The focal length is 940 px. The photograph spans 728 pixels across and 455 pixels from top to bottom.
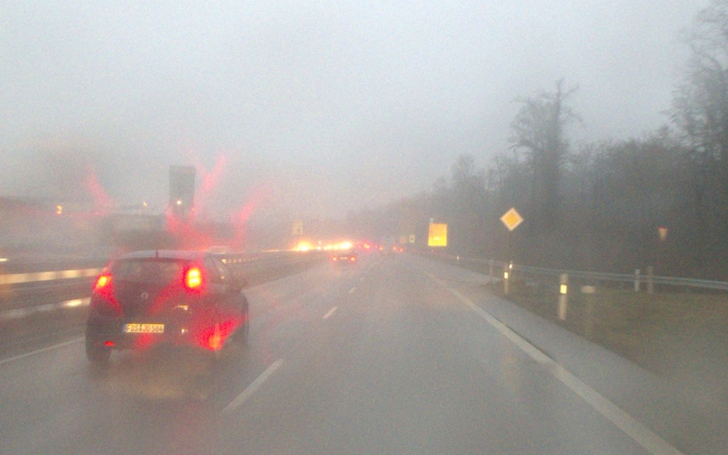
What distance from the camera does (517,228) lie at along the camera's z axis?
108 feet

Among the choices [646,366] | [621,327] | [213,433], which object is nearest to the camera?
[213,433]

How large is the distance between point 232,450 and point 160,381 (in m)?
3.75

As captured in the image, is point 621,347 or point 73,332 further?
point 621,347

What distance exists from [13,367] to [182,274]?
1987 millimetres

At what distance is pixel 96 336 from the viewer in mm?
10641

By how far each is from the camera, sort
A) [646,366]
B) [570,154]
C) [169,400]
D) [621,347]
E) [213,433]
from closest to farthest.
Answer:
[213,433]
[169,400]
[646,366]
[621,347]
[570,154]

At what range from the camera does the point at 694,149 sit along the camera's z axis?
10.3m

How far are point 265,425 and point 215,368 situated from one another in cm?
309

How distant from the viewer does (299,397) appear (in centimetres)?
955

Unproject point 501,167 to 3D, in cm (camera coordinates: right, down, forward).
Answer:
(485, -201, 3288)

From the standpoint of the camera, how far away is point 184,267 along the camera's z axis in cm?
1110

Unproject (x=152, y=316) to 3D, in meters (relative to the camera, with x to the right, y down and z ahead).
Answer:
(-2.36, 0.95, 10.67)

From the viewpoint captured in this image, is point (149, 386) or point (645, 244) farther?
point (645, 244)

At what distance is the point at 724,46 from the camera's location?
33.3 ft

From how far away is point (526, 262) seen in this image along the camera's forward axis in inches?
1291

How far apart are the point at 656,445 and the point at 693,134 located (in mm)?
4215

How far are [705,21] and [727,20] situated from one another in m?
0.25

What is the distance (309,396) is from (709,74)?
5.52 m

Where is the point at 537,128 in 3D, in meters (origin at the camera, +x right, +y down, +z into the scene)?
(6.03, -3.28, 32.44)

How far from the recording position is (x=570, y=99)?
106 feet

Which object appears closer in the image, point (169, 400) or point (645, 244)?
point (169, 400)

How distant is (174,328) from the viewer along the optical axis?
10755mm
